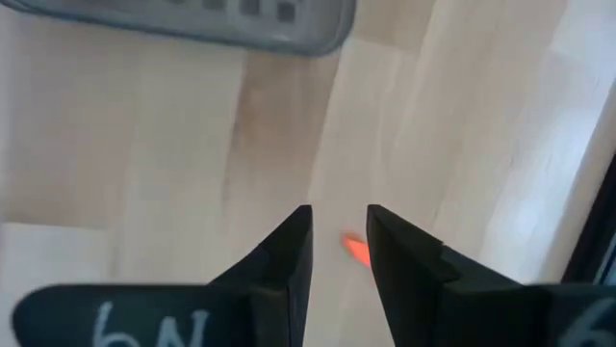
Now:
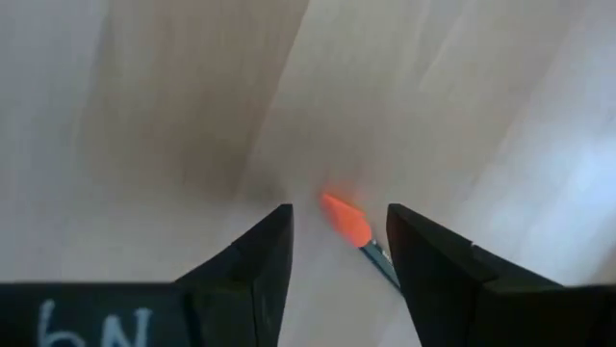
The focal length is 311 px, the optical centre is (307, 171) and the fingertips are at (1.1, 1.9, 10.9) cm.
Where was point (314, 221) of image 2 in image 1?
[339, 254]
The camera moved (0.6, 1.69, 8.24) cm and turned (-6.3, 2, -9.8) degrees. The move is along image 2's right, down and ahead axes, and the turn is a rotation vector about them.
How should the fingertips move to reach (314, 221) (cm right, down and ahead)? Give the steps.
Match in image 1: (339, 254)
Lens distortion: small
With the camera's turn undone = (339, 254) rotated by (6.3, -2, 9.8) degrees = (316, 221)
Parallax in x = 316 - 314 = 2 px, too small to triangulate
Depth by eye ~ 12.0 cm
Right of the camera = (x - centre x) * depth / focal length = (314 - 307) * 12.0 / 311 = 0.3 cm
Down from the camera = (y - centre y) * depth / focal length = (221 - 171) * 12.0 / 311 = 1.9 cm
From the fingertips = (right, down, depth) - fingertips = (0.3, 1.9, 12.0) - (1.1, 1.9, 10.9) = (-0.8, 0.0, 1.1) cm
If I closed now, would that point be between the fingertips? maybe
